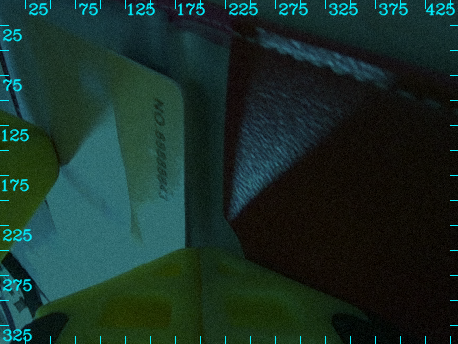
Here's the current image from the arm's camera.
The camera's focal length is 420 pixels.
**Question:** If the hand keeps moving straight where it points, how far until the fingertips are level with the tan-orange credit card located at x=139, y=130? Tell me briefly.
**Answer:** I'd say 0.006 meters.

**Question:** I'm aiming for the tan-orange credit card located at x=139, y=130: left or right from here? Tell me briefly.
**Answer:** My answer: left.

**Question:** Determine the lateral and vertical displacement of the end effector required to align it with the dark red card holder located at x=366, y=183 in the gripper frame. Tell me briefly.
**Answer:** Move 0.023 meters right and 0.038 meters up.

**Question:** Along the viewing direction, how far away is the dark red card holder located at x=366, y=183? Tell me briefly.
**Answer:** That's 0.058 meters.

